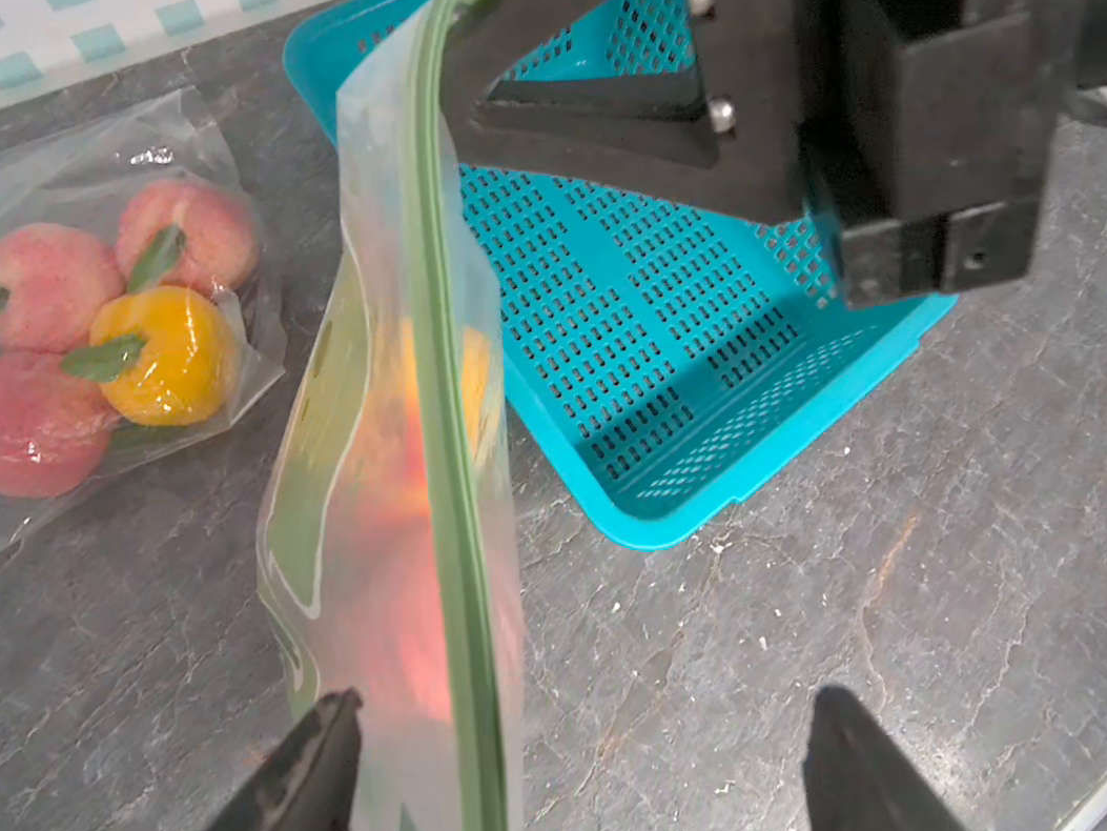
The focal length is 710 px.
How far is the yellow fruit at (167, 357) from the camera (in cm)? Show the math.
Real size ≈ 7.1 cm
Opposite edges: (150, 289), (185, 424)
Size in the image = √((185 − 150)² + (424 − 289)²) = 139 px
Distance from the camera = focal length × real size ÷ size in the image = 710 × 7.1 ÷ 139 = 36.3 cm
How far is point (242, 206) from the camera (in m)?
0.427
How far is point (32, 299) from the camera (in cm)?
37.7
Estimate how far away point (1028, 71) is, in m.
0.090
